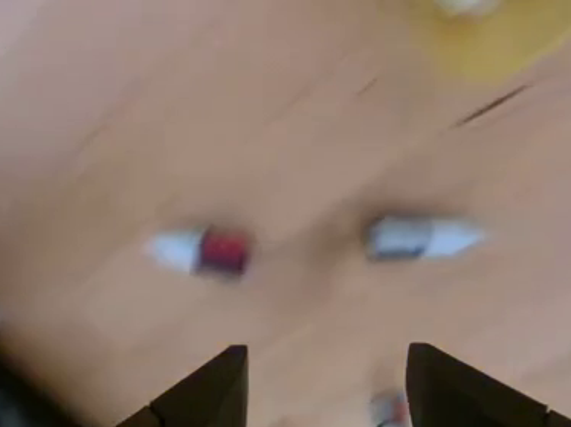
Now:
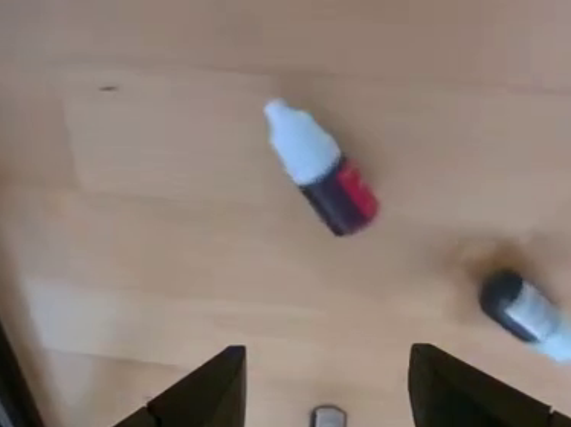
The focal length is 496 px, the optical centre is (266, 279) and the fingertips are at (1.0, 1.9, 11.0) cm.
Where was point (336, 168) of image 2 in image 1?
[203, 243]
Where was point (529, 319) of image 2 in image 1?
[399, 240]
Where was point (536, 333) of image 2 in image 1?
[416, 245]
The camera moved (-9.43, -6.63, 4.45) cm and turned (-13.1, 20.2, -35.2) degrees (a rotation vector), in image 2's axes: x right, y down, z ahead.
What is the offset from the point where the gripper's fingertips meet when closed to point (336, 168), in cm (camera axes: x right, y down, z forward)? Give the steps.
In image 1: (203, 243)
Lens distortion: small
Corrected for the turn = (203, 243) rotated by (13.1, -20.2, 35.2) degrees = (89, 28)
Disparity in x = 89 - 336 = -247 px
Pixels from centre = 89 - 266 = -177 px
Depth = (focal length * move right - pixels from centre * move ahead) / disparity = (496 * (-9.43) - (-177) * 4.45) / (-247) = (-4677.28 - (-787.65)) / (-247) = -3889.63 / (-247) = 15.7 cm
Right of the camera = (x - centre x) * depth / focal length = (336 - 266) * 15.7 / 496 = 2.2 cm
Down from the camera = (y - centre y) * depth / focal length = (168 - 279) * 15.7 / 496 = -3.5 cm
Offset = (right, down, depth) - fingertips = (2.2, -3.5, 15.7) - (1.0, 1.9, 11.0) = (1.2, -5.4, 4.7) cm
Between the fingers? no
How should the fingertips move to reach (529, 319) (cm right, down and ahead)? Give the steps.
In image 1: (399, 240)
Lens distortion: small
Corrected for the turn = (399, 240) rotated by (13.1, -20.2, 35.2) degrees = (265, 164)
Disparity in x = 265 - 529 = -264 px
Pixels from centre = 265 - 266 = -1 px
Depth = (focal length * move right - pixels from centre * move ahead) / disparity = (496 * (-9.43) - (-1) * 4.45) / (-264) = (-4677.28 - (-4.45)) / (-264) = -4672.83 / (-264) = 17.7 cm
Right of the camera = (x - centre x) * depth / focal length = (529 - 266) * 17.7 / 496 = 9.4 cm
Down from the camera = (y - centre y) * depth / focal length = (319 - 279) * 17.7 / 496 = 1.4 cm
Offset = (right, down, depth) - fingertips = (9.4, 1.4, 17.7) - (1.0, 1.9, 11.0) = (8.4, -0.5, 6.7) cm
Between the fingers? no
